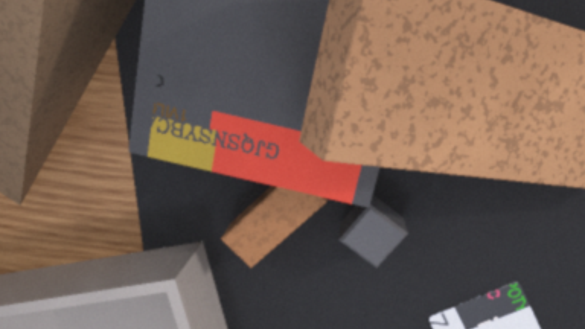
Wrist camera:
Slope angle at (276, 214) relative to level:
0°
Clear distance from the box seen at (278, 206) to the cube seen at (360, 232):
0.017 metres
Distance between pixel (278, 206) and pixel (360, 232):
0.042 metres
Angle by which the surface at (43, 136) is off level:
90°
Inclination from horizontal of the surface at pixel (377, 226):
1°
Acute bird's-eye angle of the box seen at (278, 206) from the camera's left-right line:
44°
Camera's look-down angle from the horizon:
74°
